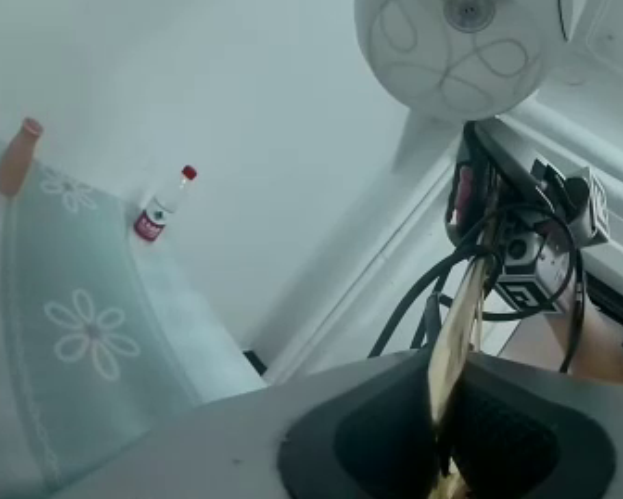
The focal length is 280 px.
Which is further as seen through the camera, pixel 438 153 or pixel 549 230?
pixel 438 153

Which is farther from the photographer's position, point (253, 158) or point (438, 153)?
point (438, 153)

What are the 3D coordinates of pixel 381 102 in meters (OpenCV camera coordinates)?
(0.293, -0.692, 1.189)

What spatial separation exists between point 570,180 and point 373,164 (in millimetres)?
1378

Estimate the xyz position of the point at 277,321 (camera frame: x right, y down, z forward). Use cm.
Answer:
(-21.2, 43.0, 178.3)

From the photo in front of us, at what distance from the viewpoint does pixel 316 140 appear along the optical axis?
1108mm

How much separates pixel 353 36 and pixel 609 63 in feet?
6.452

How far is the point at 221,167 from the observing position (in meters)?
0.935

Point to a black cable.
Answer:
[427, 282]

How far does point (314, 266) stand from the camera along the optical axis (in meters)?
1.701

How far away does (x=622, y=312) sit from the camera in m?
1.184

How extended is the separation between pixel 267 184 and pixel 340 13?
0.673 meters

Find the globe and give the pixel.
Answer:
(462, 8)

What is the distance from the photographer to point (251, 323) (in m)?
1.686

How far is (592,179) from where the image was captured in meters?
0.161

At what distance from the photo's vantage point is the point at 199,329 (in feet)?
2.207

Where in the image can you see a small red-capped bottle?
[158, 204]

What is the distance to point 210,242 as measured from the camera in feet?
3.673

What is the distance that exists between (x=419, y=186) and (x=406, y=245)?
1.106 feet

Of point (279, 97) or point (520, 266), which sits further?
point (279, 97)
